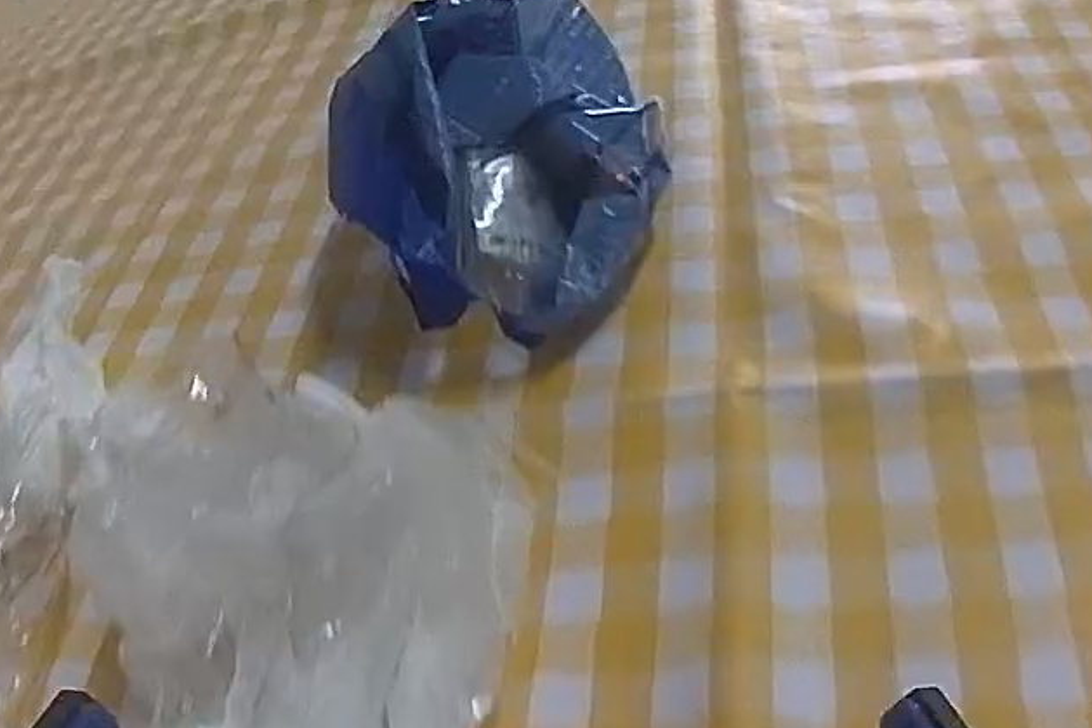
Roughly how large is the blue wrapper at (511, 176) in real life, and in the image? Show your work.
Real size ~ 8.4 cm
Edges: (396, 19), (607, 306)
Size in pixels = sqrt((607 - 396)**2 + (306 - 19)**2) = 356 px
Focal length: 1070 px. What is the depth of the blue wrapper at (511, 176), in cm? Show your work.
Depth = focal length * real size / size in pixels = 1070 * 8.4 / 356 = 25.2 cm
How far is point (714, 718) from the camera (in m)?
0.17
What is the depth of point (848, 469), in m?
0.20
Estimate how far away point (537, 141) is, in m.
0.25
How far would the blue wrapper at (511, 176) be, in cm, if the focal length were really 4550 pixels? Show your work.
Depth = focal length * real size / size in pixels = 4550 * 8.4 / 356 = 107.4 cm
